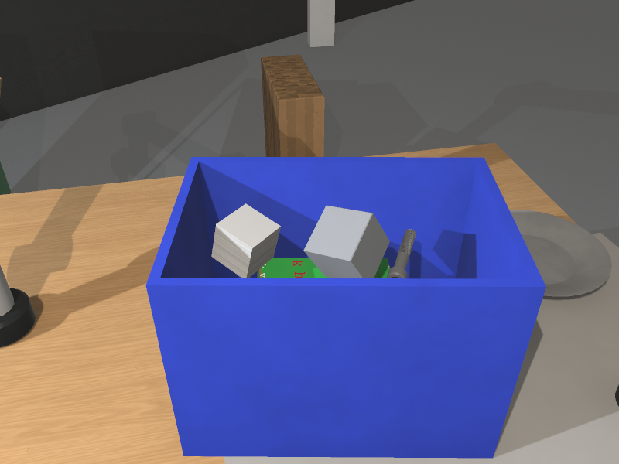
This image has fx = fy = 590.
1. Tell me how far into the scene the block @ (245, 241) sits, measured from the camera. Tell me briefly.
0.5 meters or so.
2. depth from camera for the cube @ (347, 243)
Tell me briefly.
Maybe 0.5 meters.
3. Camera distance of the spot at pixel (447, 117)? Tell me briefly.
3.1 meters.
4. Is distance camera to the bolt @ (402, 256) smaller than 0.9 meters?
yes
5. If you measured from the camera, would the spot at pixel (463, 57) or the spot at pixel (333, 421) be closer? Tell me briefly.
The spot at pixel (333, 421) is the nearer one.
